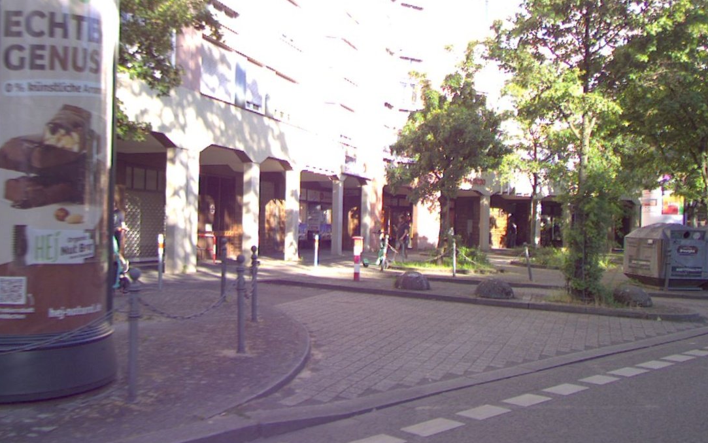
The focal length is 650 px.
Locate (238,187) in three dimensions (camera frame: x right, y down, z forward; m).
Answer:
(-4.38, -1.23, 24.05)

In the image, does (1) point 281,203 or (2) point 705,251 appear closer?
(2) point 705,251

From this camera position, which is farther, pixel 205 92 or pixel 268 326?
pixel 205 92

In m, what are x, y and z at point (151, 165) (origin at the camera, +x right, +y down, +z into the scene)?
(-6.27, -1.67, 19.53)

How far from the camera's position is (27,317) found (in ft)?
15.7

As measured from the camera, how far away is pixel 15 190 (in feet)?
15.5

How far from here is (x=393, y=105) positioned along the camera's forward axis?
3429 cm

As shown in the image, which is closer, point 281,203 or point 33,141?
point 33,141

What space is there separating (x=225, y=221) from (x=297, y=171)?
493 cm

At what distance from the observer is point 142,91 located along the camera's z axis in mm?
14790

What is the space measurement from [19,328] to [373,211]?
1062 inches

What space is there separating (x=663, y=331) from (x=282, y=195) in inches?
747

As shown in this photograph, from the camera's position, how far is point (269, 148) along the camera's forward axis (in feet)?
69.0

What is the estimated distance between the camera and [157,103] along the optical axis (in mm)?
15406

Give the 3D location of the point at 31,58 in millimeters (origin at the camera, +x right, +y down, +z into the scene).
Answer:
(-2498, -1216, 4789)

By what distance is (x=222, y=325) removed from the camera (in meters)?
8.29

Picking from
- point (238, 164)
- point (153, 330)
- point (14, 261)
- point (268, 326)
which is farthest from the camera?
point (238, 164)

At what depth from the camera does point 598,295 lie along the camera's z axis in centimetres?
1337

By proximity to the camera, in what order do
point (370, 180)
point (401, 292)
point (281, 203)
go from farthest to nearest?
point (370, 180) → point (281, 203) → point (401, 292)

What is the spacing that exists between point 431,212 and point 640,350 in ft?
89.1

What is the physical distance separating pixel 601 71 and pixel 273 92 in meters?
11.1

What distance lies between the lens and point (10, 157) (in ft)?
15.5

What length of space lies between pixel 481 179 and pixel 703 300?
23.8 meters
